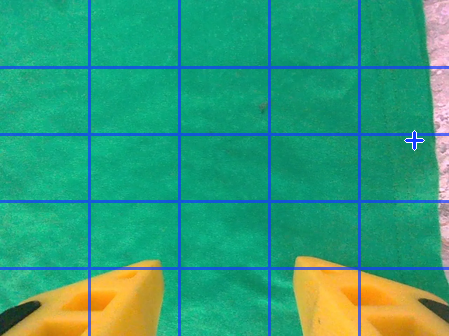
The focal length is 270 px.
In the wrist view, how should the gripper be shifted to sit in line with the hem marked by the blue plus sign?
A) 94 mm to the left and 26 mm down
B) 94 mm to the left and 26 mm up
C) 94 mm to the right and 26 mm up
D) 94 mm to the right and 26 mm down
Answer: C
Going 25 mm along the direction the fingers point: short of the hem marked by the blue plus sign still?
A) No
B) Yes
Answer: B
